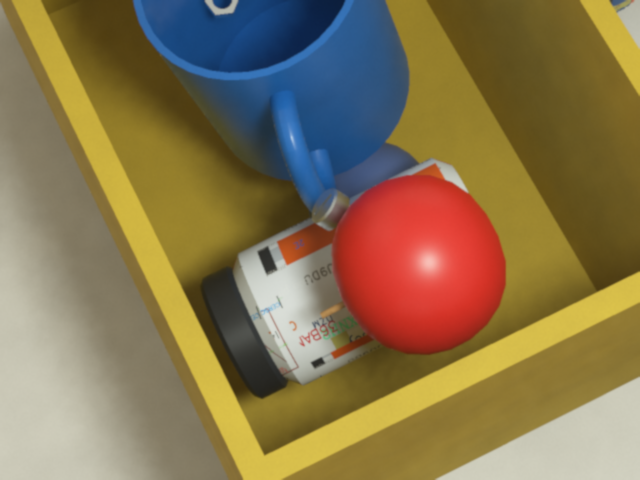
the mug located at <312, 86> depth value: 23.1 inches
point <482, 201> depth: 28.5 inches
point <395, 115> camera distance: 26.0 inches
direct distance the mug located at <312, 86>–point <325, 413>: 6.8 inches
